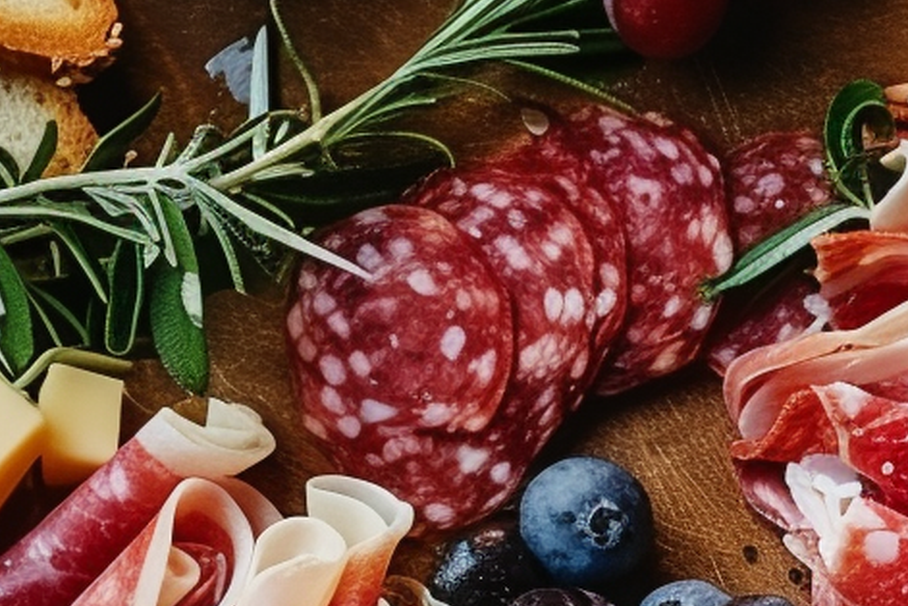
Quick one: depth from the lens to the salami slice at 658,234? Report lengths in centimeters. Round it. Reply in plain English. 33 cm.
